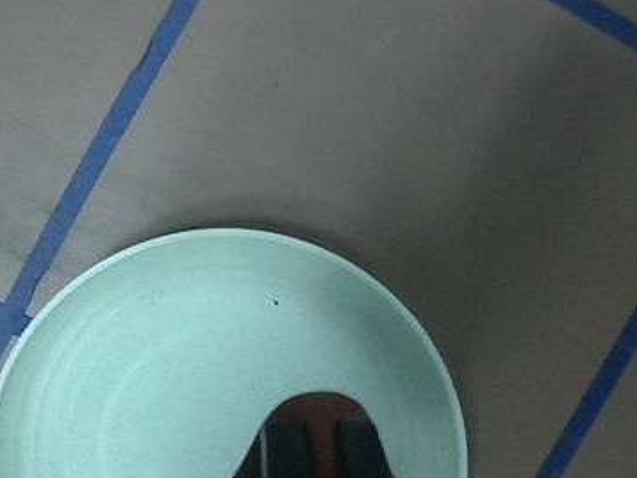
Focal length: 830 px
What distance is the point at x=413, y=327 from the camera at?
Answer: 34.5 cm.
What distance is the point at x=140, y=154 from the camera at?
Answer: 35.4 cm.
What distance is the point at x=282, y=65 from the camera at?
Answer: 35.4 cm.
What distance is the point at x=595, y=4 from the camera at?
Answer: 36.1 cm.
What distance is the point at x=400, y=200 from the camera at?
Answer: 36.4 cm.
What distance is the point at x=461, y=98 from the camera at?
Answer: 36.1 cm.
